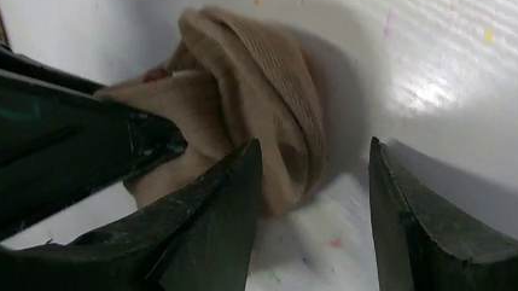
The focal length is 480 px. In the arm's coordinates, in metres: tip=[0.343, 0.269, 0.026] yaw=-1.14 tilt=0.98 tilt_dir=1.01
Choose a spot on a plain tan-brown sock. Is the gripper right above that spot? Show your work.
Plain tan-brown sock: pixel (239, 82)
Spot straight below the gripper: (319, 152)
Error right in the picture ≈ -0.028 m
Error up in the picture ≈ 0.022 m
Picture right, in the arm's axes = (cos(yaw), sin(yaw)) = (cos(-1.14), sin(-1.14)) = (0.418, -0.909)
Picture up, in the arm's axes = (-sin(yaw), cos(yaw)) = (0.909, 0.418)
Move = error right × picture right + error up × picture up = -0.028 × (0.418, -0.909) + 0.022 × (0.909, 0.418) = (0.008, 0.035) m
New position = tip + move = (0.343, 0.269) + (0.008, 0.035) = (0.351, 0.304) m
Length of the move = √(0.008² + 0.035²) = 0.036 m
Lined up (within 0.02 m)? 0.036 ≥ 0.02, so no
